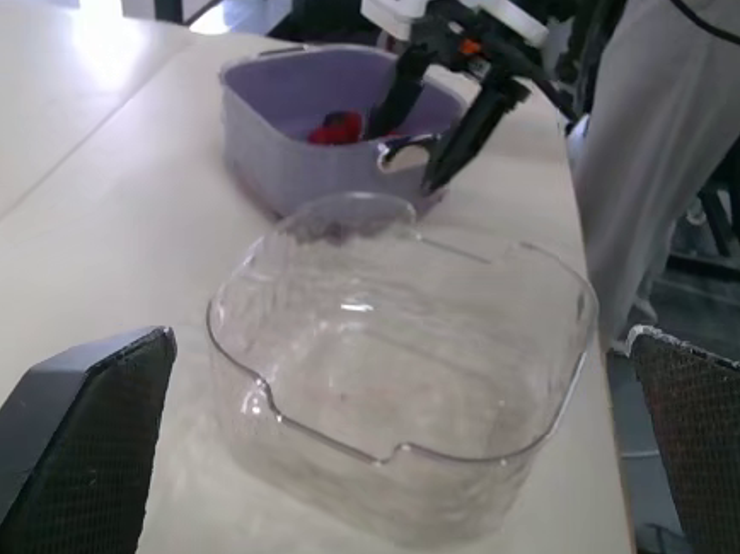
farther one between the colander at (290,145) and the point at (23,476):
colander at (290,145)
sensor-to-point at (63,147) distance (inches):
20
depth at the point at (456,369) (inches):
15
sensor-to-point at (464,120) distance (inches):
16
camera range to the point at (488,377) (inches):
14
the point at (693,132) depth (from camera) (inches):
38
